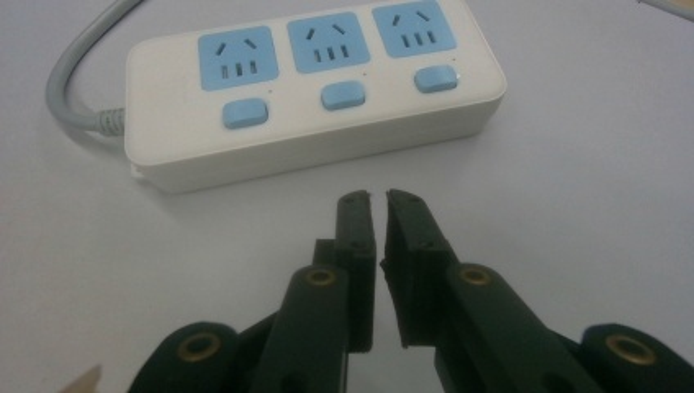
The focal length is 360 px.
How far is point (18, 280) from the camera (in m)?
0.15
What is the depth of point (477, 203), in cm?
16.7
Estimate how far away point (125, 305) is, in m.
0.15
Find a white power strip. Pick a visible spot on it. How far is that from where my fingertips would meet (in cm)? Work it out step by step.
Where the fingertips would meet: at (374, 217), depth ≈ 11.2 cm
White power strip: at (269, 97), depth ≈ 15.3 cm
Ahead = object depth − fingertip depth = 15.3 − 11.2 = 4.1 cm
Right of the fingertips ≈ -4.2 cm
Down from the fingertips ≈ -4.9 cm
Distance = √(ahead² + right² + down²) = √(4.1² + (-4.2)² + (-4.9)²) = 7.6 cm
